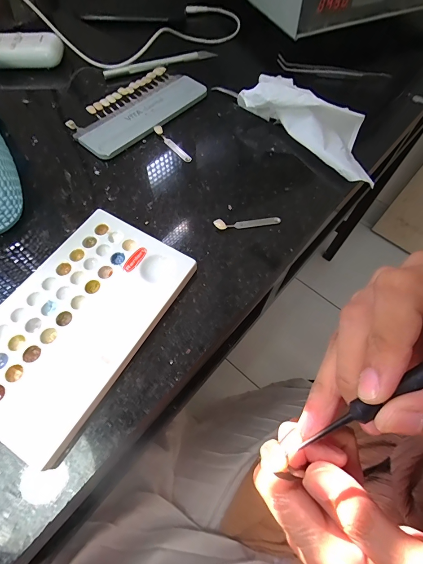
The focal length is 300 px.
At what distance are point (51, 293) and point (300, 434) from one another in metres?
0.177

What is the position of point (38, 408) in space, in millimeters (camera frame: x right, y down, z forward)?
(-100, 73, 173)

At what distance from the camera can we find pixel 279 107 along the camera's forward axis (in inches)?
11.58

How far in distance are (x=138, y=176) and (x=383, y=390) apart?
253 millimetres

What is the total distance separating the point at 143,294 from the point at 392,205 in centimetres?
111.5

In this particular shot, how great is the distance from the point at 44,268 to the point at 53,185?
0.312 ft

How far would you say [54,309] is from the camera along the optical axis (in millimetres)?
200

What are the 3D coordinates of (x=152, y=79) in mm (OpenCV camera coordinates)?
(-69, -234, 344)

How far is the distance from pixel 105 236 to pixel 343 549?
224 millimetres

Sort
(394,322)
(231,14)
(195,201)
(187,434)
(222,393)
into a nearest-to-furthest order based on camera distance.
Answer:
1. (394,322)
2. (195,201)
3. (187,434)
4. (231,14)
5. (222,393)

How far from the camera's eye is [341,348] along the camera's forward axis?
0.126m

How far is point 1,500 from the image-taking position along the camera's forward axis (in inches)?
6.25

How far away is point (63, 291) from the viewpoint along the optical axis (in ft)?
0.678

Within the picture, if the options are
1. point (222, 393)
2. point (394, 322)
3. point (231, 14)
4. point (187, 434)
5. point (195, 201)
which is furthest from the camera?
point (222, 393)

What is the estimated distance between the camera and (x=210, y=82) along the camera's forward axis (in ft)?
1.535

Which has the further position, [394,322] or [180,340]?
[180,340]

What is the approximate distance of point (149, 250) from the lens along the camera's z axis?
0.730 ft

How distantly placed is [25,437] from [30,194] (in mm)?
198

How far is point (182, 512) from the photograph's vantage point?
34.1 cm

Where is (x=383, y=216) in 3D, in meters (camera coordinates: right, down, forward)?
(0.636, -0.243, 1.099)

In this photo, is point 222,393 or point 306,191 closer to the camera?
point 306,191

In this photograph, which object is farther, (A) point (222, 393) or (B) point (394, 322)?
(A) point (222, 393)

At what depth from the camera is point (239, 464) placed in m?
0.351
